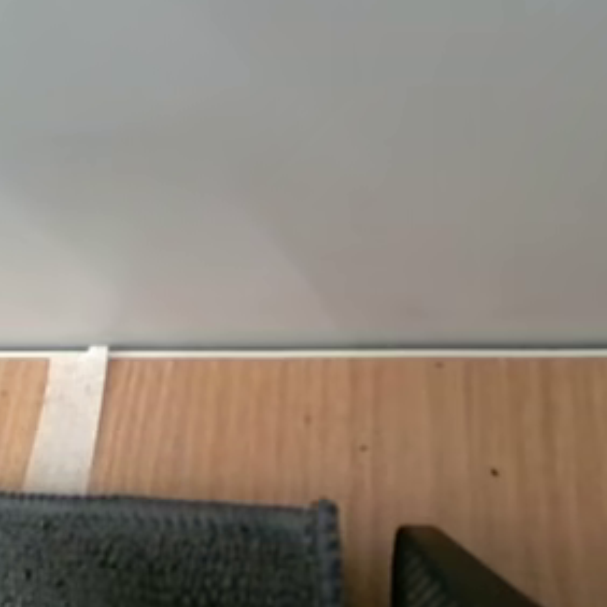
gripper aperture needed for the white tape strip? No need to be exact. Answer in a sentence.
The physical width of the white tape strip comes out to 10 millimeters.
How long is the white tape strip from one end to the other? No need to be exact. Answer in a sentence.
The length of the white tape strip is about 25 millimeters.
